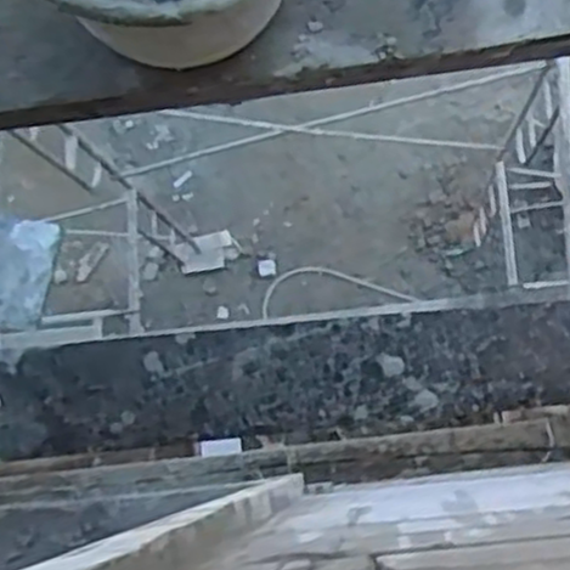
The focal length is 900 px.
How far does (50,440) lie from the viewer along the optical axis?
8.355 feet

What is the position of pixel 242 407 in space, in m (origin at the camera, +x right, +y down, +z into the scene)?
(-0.102, 0.321, 2.542)

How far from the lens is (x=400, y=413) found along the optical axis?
252.9cm

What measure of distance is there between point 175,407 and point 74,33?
1.78 metres

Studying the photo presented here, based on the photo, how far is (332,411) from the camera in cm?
252.8

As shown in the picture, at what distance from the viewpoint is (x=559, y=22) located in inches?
31.37

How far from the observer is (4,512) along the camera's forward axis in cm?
281.4

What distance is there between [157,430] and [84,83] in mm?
1784

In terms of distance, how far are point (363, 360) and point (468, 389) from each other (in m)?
0.30

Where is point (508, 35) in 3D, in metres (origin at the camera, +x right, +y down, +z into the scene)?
(0.208, -0.232, 0.802)

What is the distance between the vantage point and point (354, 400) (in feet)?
8.29

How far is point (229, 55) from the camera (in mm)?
823

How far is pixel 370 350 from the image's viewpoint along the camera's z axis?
2.54m

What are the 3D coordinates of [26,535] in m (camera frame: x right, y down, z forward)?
(-0.679, 0.663, 2.732)

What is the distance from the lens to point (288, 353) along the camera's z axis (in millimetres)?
2554
